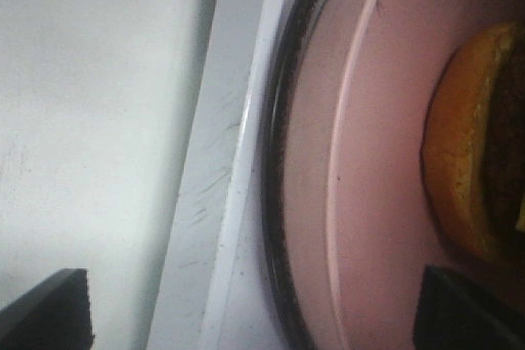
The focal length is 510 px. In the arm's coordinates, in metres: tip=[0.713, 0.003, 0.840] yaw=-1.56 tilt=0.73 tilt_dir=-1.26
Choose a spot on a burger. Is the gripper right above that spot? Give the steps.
Burger: at (502, 141)
Where the gripper would land: (94, 228)
Gap right in the picture ≈ 0.121 m
Gap up in the picture ≈ 0.032 m
Picture right, in the arm's axes = (cos(yaw), sin(yaw)) = (cos(-1.56), sin(-1.56)) = (0.011, -1.000)
Picture up, in the arm's axes = (-sin(yaw), cos(yaw)) = (1.000, 0.011)
Move = gap right × picture right + gap up × picture up = 0.121 × (0.011, -1.000) + 0.032 × (1.000, 0.011) = (0.033, -0.121) m
Target = tip + move = (0.713, 0.003) + (0.033, -0.121) = (0.746, -0.118) m
Length of the move = √(0.033² + (-0.121)²) = 0.125 m
Lined up (within 0.02 m)? 0.125 ≥ 0.02, so no
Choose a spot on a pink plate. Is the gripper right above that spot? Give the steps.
Pink plate: at (398, 10)
Where the gripper would land: (94, 228)
Gap right in the picture ≈ 0.099 m
Gap up in the picture ≈ 0.080 m
Picture right, in the arm's axes = (cos(yaw), sin(yaw)) = (cos(-1.56), sin(-1.56)) = (0.011, -1.000)
Picture up, in the arm's axes = (-sin(yaw), cos(yaw)) = (1.000, 0.011)
Move = gap right × picture right + gap up × picture up = 0.099 × (0.011, -1.000) + 0.080 × (1.000, 0.011) = (0.081, -0.098) m
Target = tip + move = (0.713, 0.003) + (0.081, -0.098) = (0.794, -0.095) m
Length of the move = √(0.081² + (-0.098)²) = 0.127 m
Lined up (within 0.02 m)? 0.127 ≥ 0.02, so no
